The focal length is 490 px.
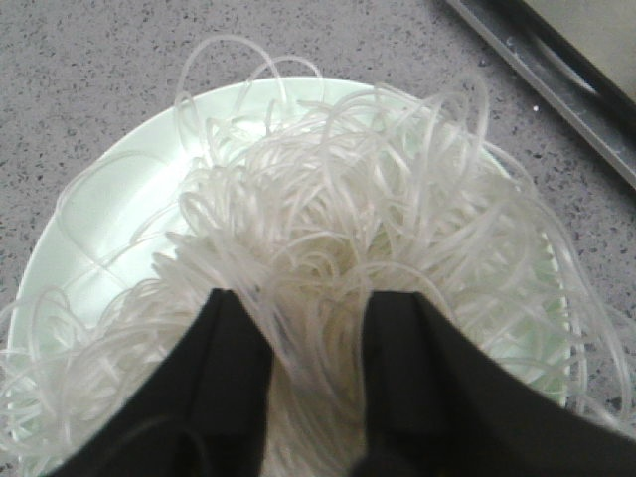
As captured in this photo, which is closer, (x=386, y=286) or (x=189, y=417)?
(x=189, y=417)

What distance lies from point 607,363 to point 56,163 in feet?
0.756

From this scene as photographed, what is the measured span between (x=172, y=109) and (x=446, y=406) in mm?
159

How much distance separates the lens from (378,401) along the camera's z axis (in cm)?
8.8

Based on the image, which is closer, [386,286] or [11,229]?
[386,286]

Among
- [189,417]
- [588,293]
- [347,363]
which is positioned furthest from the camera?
[588,293]

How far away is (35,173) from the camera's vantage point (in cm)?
21.6

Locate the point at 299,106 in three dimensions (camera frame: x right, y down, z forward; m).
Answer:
(-0.008, -0.044, 0.197)

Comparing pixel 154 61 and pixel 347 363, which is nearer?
pixel 347 363

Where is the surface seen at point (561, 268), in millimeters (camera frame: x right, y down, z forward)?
(78, 17, 157)

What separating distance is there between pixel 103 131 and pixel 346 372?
165 mm

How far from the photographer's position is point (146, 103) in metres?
0.226

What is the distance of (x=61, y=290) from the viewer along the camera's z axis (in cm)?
17.5

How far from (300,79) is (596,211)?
0.124 metres

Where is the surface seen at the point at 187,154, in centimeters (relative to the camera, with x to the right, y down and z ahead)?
(-5.4, -2.5, 20.1)

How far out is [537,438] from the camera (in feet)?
0.212

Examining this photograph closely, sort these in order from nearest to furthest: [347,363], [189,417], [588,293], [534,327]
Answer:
1. [189,417]
2. [347,363]
3. [534,327]
4. [588,293]

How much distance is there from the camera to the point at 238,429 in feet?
0.239

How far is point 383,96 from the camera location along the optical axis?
0.183 meters

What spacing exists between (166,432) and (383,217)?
3.73 inches

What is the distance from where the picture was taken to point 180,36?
0.793 ft

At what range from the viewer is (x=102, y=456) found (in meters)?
0.065

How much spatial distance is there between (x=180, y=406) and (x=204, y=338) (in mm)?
19
